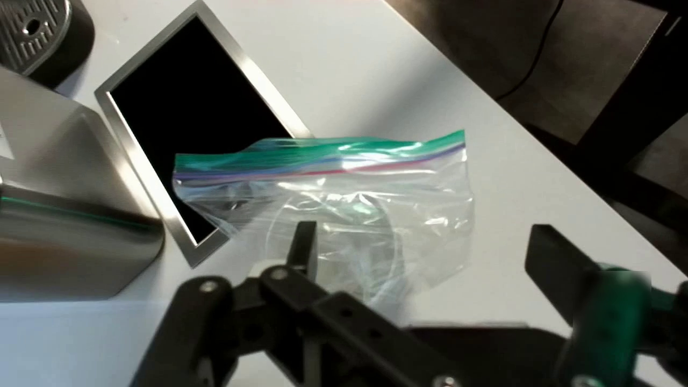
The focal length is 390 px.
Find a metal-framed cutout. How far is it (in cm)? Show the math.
Location: (190, 100)
Edges: (141, 179), (265, 75)
Size in the image = √((265 − 141)² + (179 − 75)²) = 162 px
Real size ≈ 18.7 cm
Depth = focal length × real size / size in the image = 390 × 18.7 / 162 = 45.0 cm
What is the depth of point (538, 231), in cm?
15.2
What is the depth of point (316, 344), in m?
0.095
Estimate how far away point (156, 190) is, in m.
0.444
